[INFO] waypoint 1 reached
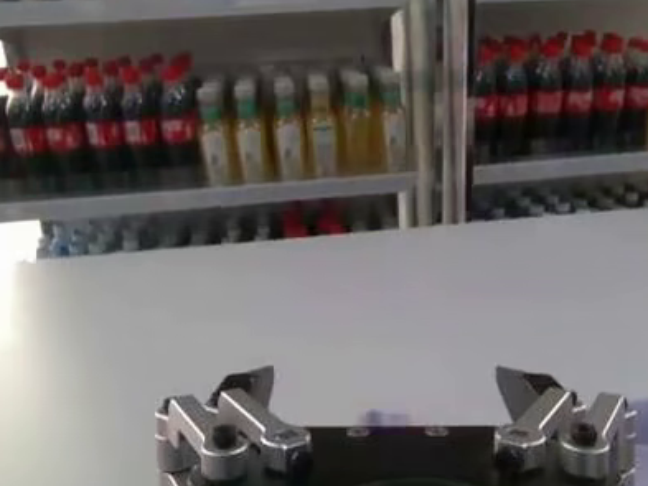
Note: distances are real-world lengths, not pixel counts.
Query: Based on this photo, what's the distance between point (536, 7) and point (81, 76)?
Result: A straight line from point (536, 7) to point (81, 76) would be 1091 mm long.
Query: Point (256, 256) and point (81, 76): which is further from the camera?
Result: For point (256, 256) versus point (81, 76), the deeper object is point (81, 76).
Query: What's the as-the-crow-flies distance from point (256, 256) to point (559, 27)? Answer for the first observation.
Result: The estimated distance from point (559, 27) to point (256, 256) is 1221 mm.
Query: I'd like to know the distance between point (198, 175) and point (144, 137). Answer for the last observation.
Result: The direct distance between point (198, 175) and point (144, 137) works out to 125 mm.
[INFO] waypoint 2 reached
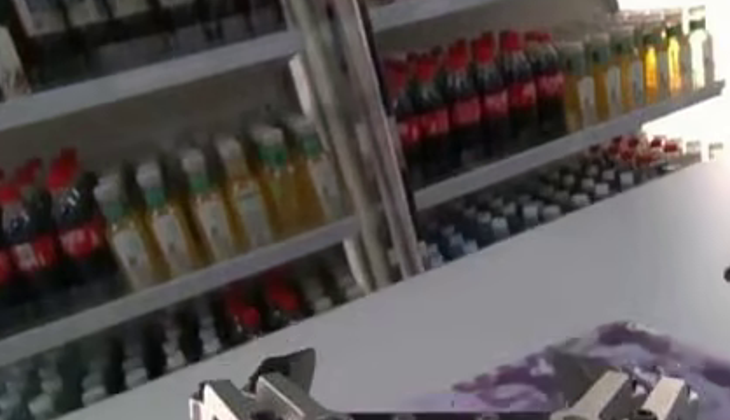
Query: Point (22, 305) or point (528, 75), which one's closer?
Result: Looking at point (528, 75) and point (22, 305), the camera sits closer to point (22, 305).
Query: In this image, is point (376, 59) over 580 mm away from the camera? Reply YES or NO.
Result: YES
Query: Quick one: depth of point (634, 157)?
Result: The range from the camera to point (634, 157) is 1369 mm.
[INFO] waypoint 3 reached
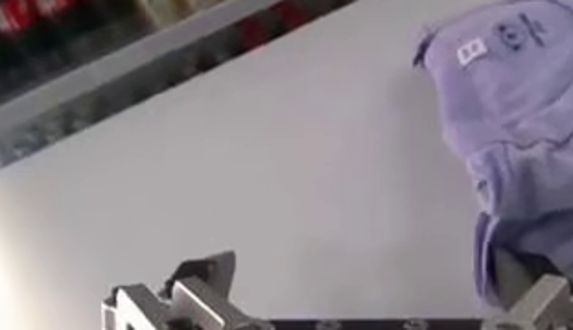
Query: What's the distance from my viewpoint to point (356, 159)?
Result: The depth of point (356, 159) is 339 mm.
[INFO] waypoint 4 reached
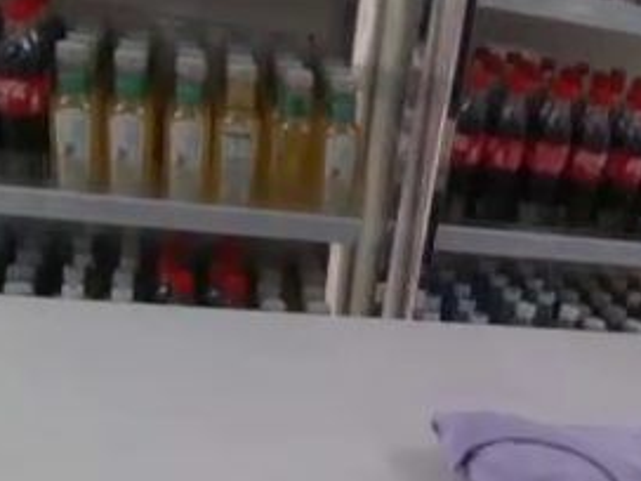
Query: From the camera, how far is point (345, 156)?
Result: The camera is separated from point (345, 156) by 1153 mm.
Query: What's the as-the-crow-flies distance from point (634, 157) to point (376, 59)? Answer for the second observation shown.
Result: The direct distance between point (634, 157) and point (376, 59) works out to 745 mm.
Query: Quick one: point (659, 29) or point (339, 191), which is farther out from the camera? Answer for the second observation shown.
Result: As for point (339, 191) and point (659, 29), the farther away is point (659, 29).
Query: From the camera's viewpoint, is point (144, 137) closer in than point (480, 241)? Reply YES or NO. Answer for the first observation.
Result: NO
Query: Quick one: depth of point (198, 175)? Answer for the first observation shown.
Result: Seen from the camera, point (198, 175) lies at a depth of 1125 mm.
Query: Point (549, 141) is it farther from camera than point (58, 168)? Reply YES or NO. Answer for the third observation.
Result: NO
